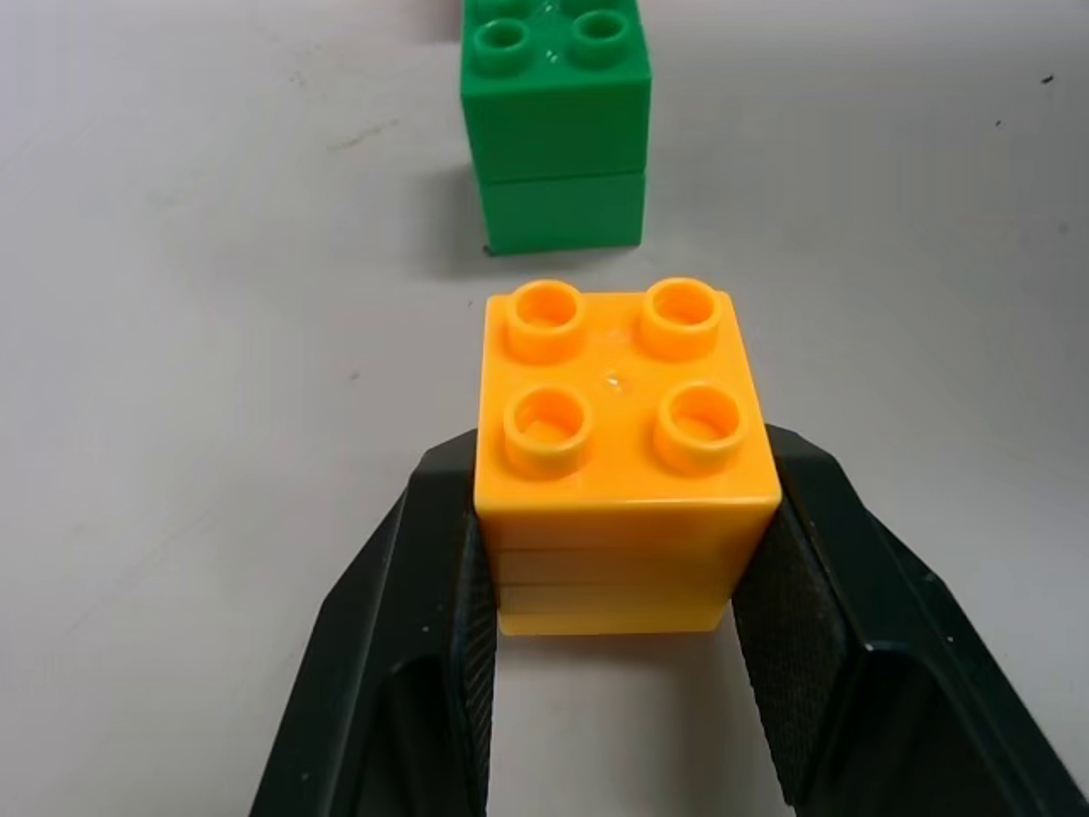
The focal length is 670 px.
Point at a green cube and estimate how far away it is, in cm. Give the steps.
Location: (557, 119)
Edge pixels: (461, 91), (649, 91)
Size in pixels = 649 - 461 = 188 px
True size ≈ 3.2 cm
Distance = focal length · true size / size in pixels = 670 · 3.2 / 188 = 11.4 cm
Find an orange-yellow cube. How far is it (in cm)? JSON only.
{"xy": [621, 450], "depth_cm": 7.4}
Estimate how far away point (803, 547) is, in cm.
6.6
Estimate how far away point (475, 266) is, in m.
0.150
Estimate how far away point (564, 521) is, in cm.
7.2
